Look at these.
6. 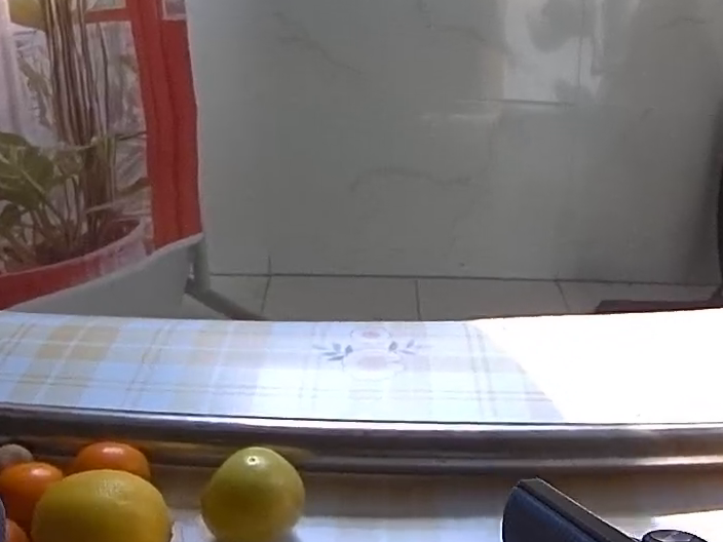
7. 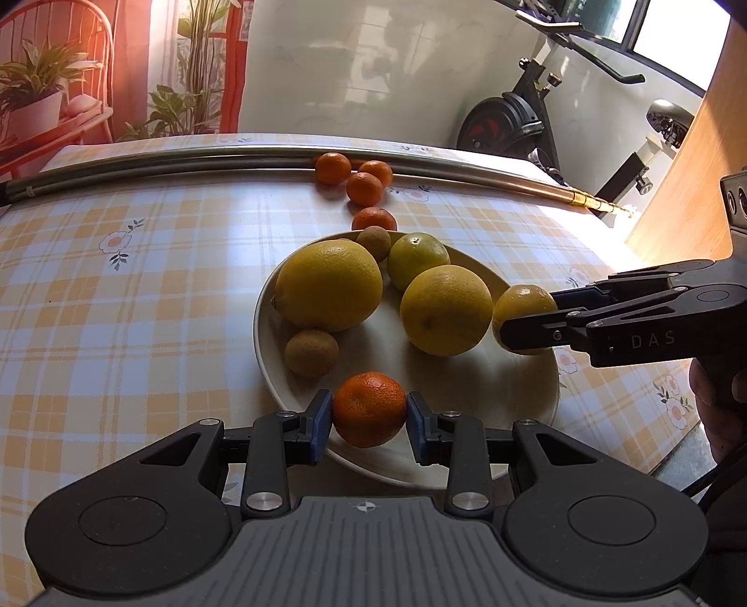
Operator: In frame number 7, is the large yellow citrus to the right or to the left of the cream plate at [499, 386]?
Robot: Left
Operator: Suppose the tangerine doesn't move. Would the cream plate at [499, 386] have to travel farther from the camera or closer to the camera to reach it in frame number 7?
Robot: Closer
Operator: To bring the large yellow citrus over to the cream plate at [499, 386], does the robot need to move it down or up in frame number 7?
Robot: Down
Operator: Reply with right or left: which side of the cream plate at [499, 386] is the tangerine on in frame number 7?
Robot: Left
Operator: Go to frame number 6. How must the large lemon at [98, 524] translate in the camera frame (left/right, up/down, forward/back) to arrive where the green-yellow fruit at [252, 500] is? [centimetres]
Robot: 6.4 cm to the right, 0.6 cm up and 2.1 cm forward
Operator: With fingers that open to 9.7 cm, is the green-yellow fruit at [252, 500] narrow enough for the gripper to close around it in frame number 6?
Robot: Yes
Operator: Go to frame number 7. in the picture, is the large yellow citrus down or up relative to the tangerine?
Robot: Up
